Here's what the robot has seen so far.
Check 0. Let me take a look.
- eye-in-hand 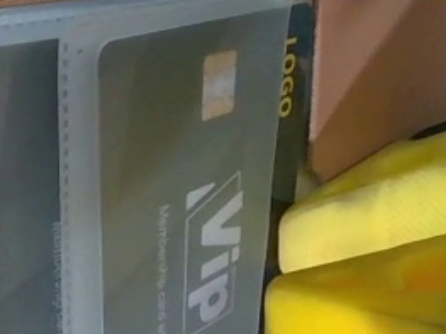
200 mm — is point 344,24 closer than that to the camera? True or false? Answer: true
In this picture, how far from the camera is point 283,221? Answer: 141 mm
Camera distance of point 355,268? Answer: 106 mm
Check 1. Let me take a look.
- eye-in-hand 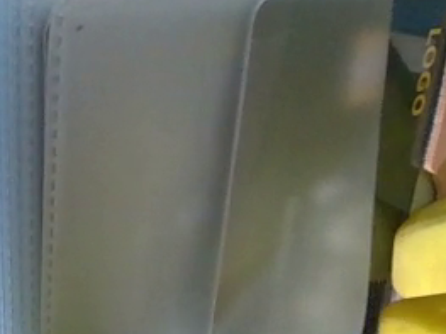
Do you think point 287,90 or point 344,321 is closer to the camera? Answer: point 287,90
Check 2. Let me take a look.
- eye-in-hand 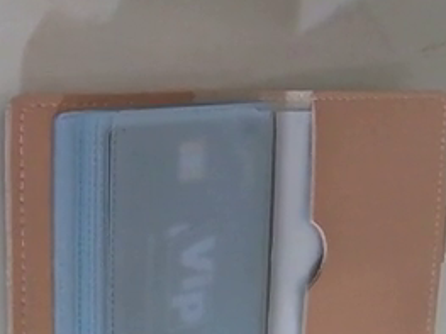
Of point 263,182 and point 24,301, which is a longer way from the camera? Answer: point 263,182
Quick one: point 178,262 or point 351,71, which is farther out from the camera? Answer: point 351,71
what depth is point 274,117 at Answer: 204 mm
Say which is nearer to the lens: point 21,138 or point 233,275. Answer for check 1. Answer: point 21,138
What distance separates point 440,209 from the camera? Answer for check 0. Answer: 135 mm
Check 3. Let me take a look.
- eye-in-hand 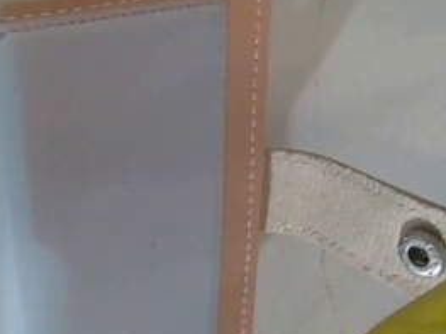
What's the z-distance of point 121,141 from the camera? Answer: 130 mm
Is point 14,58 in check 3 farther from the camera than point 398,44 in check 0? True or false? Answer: false
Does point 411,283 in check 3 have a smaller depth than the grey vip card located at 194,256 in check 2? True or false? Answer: true
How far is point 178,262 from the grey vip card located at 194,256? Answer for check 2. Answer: 5 mm
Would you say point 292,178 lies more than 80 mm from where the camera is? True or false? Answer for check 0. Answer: true
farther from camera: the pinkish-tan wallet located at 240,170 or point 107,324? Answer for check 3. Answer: the pinkish-tan wallet located at 240,170
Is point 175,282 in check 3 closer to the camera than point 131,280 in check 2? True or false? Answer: true
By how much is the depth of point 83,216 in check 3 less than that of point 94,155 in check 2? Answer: 41 mm
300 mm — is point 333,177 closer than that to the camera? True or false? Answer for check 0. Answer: true
